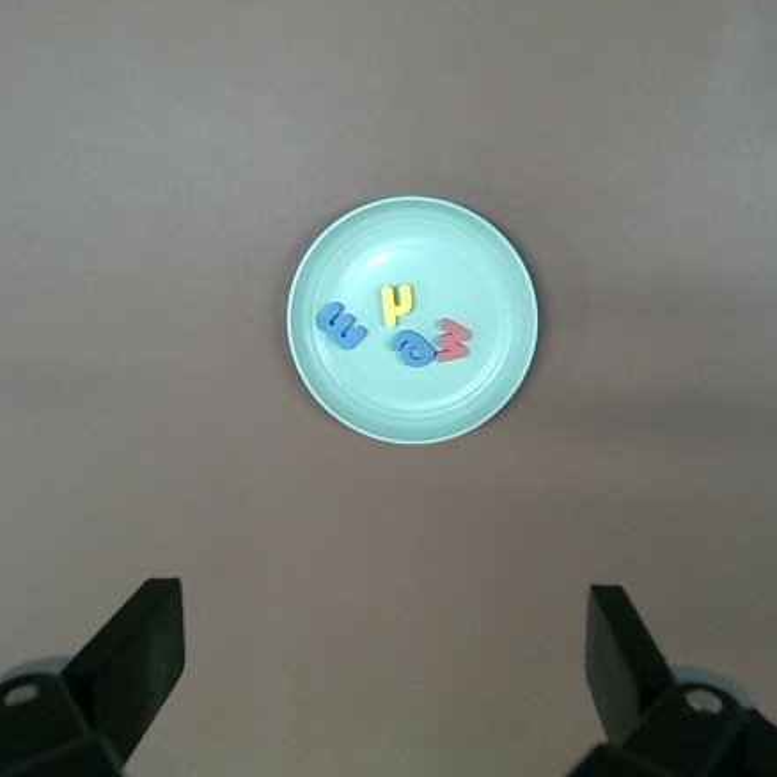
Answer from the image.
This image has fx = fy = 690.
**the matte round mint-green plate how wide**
20.0 cm

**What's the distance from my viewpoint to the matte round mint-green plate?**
57.8 cm

